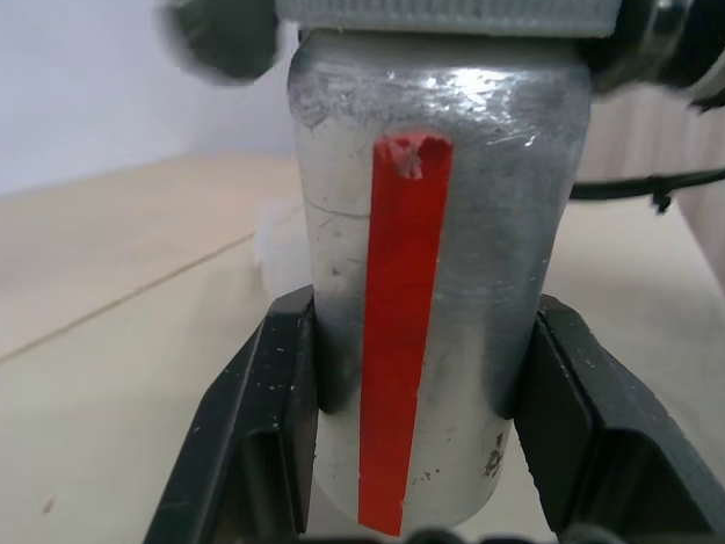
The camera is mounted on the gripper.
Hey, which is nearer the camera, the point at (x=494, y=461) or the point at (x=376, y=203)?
The point at (x=376, y=203) is in front.
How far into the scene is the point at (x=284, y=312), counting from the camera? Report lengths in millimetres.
It's 81 mm away.
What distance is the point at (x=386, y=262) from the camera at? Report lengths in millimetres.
64 mm.
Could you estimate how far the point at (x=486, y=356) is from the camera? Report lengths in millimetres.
That's 73 mm.
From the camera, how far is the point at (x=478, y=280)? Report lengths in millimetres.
I'd say 65 mm.
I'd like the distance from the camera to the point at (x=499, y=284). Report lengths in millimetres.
It's 66 mm away.
